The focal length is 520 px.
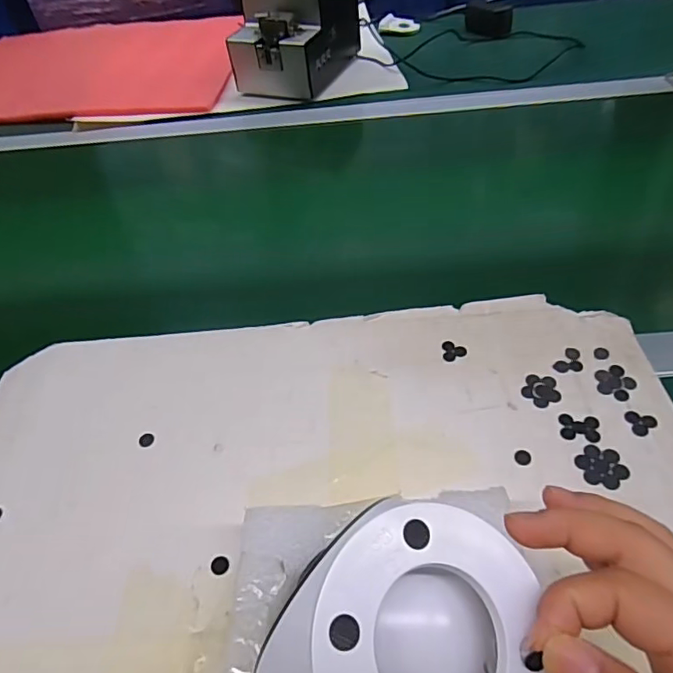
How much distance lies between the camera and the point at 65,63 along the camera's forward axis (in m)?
0.925

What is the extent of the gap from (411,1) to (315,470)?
1.046 m

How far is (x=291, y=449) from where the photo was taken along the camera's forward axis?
36.3 cm

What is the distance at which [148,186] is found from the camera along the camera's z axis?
1407 millimetres

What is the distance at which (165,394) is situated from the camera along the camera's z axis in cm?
39.5

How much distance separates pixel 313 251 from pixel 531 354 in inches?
44.61

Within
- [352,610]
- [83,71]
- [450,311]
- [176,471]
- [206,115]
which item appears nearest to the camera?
[352,610]

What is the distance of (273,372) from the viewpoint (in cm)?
40.8

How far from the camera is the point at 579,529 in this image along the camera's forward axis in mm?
193

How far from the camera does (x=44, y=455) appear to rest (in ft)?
1.222

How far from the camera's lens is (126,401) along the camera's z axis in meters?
0.394

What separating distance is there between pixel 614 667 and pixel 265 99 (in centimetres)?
76.6

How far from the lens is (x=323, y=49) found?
712 mm

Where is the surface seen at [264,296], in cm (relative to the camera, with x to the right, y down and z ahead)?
(-22.4, -12.5, 161.4)

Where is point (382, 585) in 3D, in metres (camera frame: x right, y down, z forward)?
(0.016, 0.083, 0.179)

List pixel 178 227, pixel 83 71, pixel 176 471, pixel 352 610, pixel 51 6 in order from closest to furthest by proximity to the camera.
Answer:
pixel 352 610 → pixel 176 471 → pixel 83 71 → pixel 51 6 → pixel 178 227

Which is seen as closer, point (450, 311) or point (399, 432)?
point (399, 432)

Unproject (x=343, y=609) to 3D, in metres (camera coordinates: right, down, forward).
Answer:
(0.002, 0.088, 0.173)

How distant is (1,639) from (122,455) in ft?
0.381

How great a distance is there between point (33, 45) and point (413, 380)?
1.070 m

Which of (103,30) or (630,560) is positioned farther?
(103,30)

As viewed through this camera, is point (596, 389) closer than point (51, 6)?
Yes

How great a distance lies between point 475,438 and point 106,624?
0.812ft
